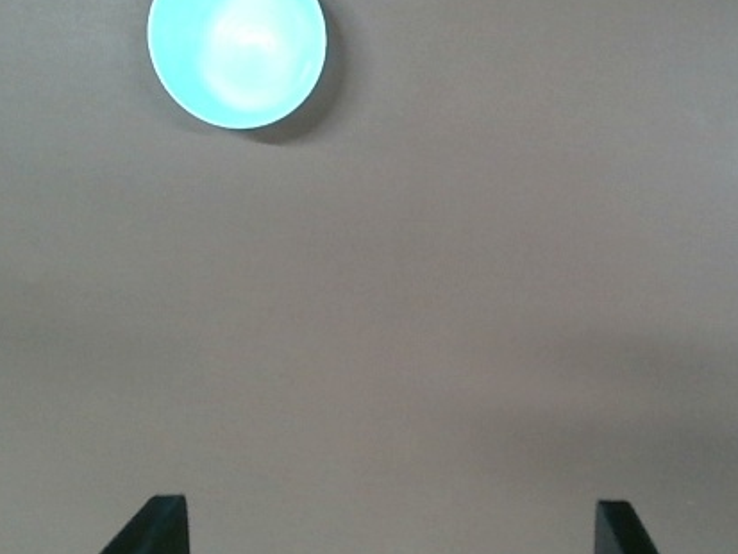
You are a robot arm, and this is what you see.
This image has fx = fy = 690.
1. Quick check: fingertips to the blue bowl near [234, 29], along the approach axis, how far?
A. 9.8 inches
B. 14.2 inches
B
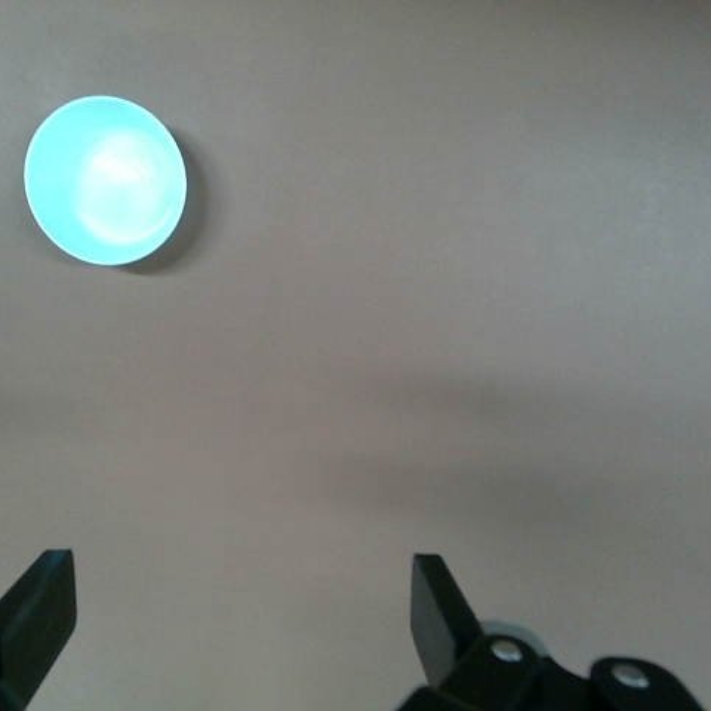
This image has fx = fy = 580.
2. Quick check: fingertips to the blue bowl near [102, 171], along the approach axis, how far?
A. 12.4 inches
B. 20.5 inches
A
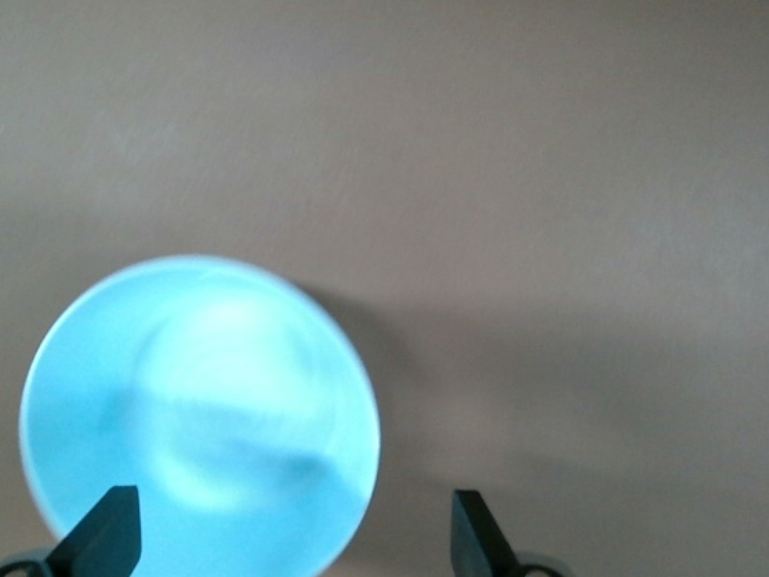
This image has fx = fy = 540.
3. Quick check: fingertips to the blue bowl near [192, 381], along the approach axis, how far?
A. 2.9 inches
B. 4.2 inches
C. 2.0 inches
C
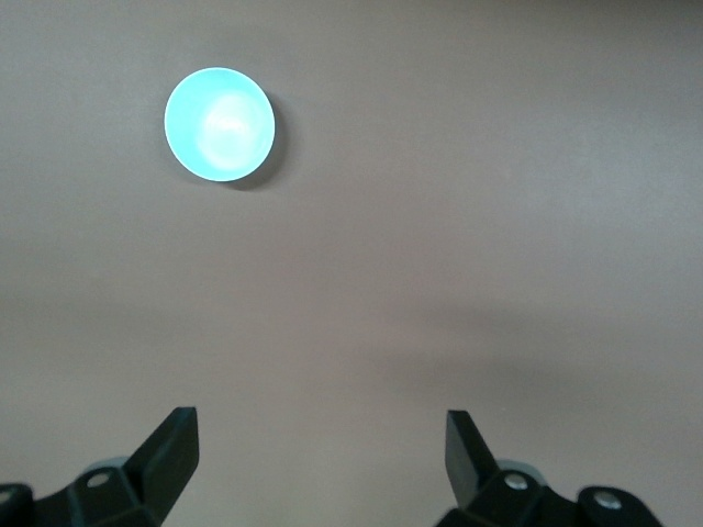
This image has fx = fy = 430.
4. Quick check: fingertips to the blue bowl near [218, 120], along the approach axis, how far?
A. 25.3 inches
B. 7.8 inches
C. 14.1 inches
C
